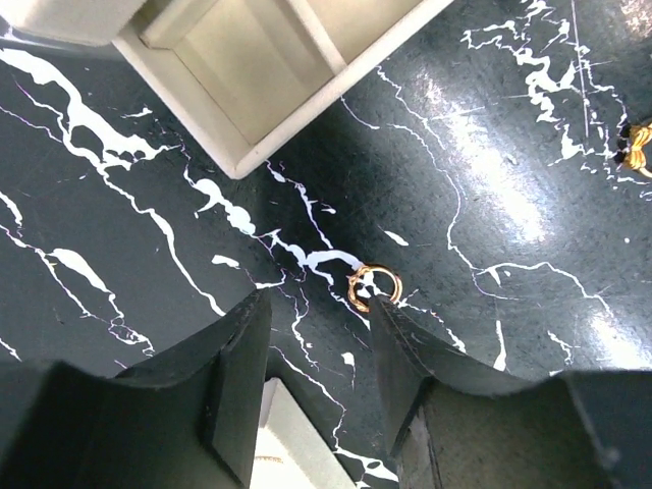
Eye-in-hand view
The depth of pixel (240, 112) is 0.132 m.
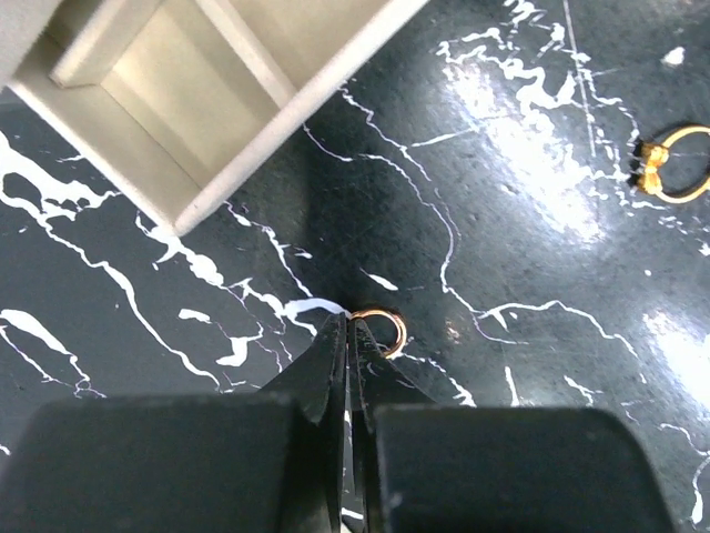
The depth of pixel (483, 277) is 0.143 m.
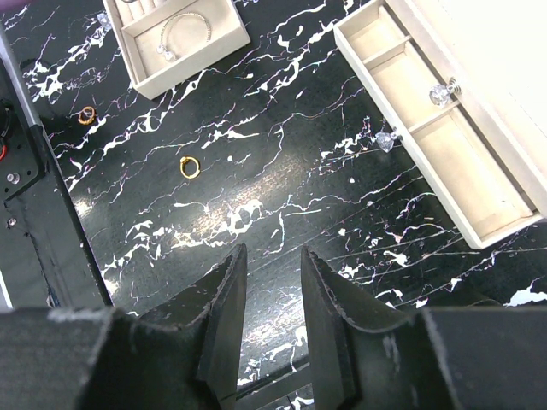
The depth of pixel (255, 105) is 0.347 m.
